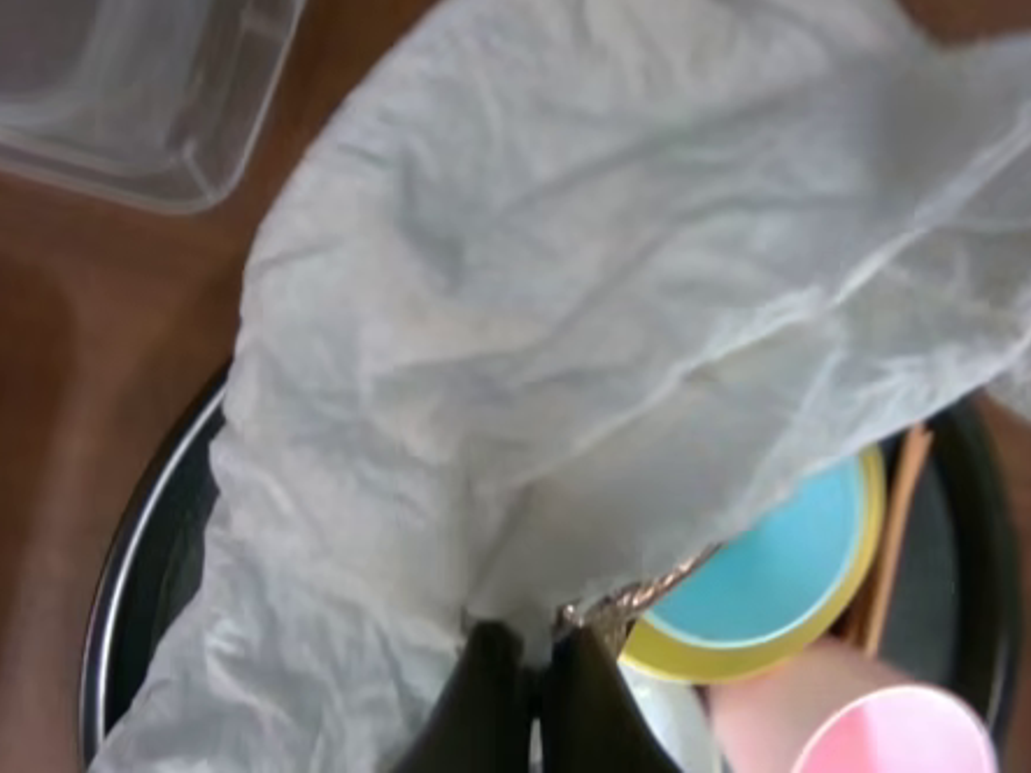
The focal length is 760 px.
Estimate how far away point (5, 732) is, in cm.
25.5
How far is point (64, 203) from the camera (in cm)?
24.7
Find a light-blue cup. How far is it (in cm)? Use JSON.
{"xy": [766, 583], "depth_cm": 22.0}
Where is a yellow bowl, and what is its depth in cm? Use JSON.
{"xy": [685, 664], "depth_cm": 23.8}
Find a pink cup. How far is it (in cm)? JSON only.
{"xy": [829, 715], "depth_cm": 23.2}
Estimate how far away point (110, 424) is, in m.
0.255
